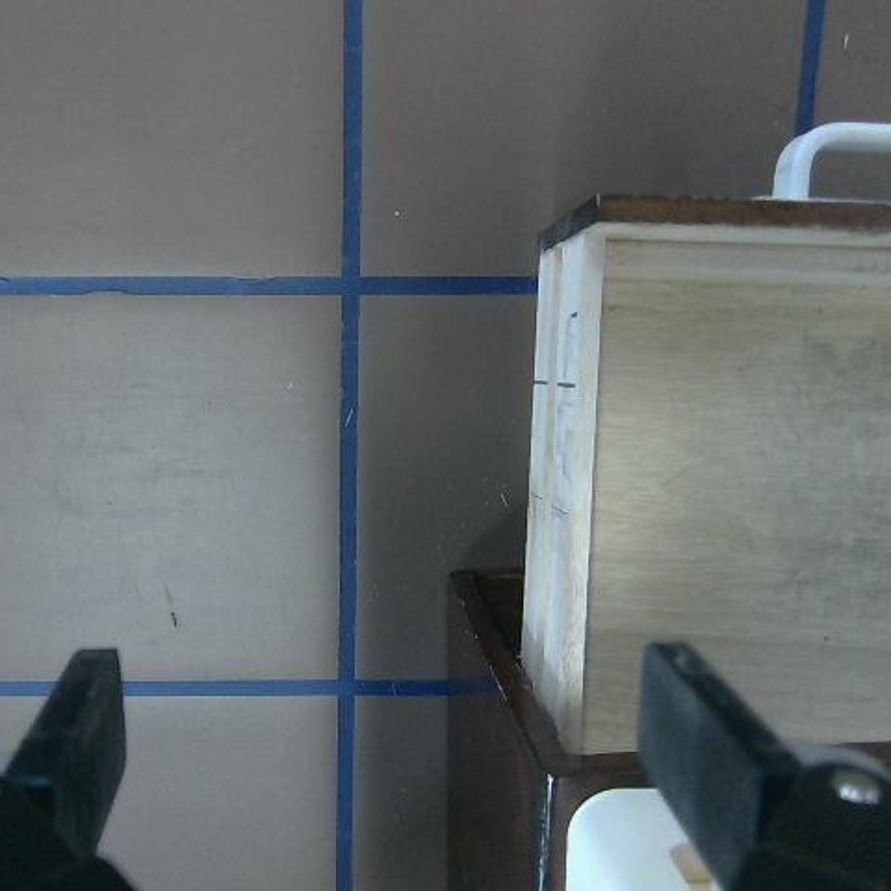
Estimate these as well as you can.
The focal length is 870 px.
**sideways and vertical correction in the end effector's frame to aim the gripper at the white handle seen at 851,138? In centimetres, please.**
Right by 18.4 centimetres; up by 11.6 centimetres

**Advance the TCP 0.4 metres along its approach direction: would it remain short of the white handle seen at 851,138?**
Nope

